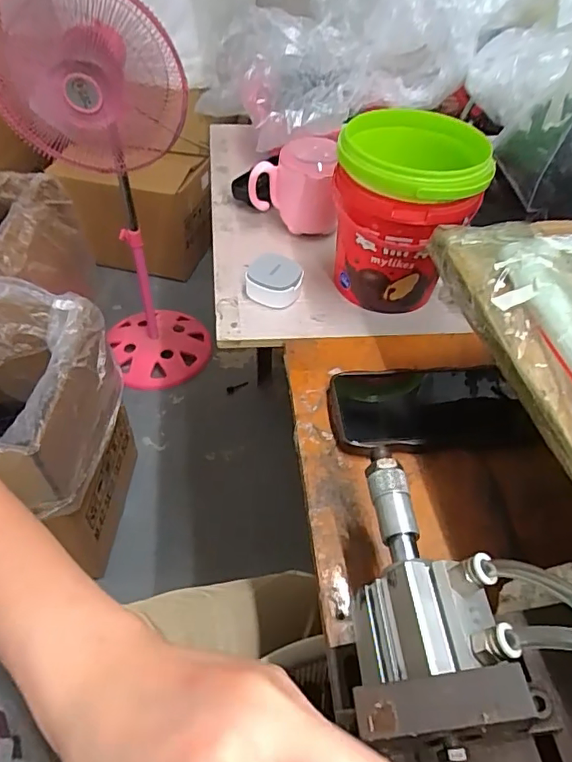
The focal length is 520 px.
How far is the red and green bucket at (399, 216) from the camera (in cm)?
50.6
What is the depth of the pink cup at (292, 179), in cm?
59.4
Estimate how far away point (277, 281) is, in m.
0.520
